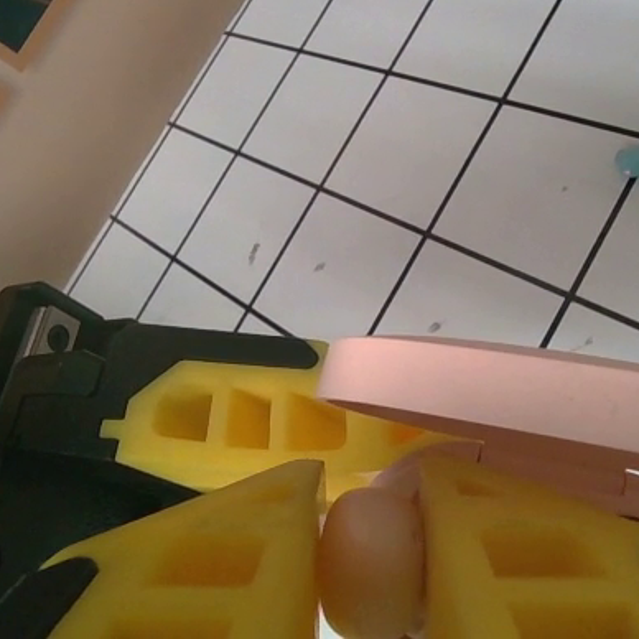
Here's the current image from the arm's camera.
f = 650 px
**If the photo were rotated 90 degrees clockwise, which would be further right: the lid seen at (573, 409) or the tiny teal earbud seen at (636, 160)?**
the tiny teal earbud

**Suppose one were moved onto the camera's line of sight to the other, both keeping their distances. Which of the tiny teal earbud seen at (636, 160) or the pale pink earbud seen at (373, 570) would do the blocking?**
the pale pink earbud

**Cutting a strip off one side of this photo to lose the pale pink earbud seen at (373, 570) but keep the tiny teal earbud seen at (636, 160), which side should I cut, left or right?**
left

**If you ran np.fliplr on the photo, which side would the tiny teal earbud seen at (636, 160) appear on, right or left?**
left

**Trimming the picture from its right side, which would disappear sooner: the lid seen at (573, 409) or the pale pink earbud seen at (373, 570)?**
the lid

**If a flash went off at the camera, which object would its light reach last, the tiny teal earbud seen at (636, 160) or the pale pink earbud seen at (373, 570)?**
the tiny teal earbud

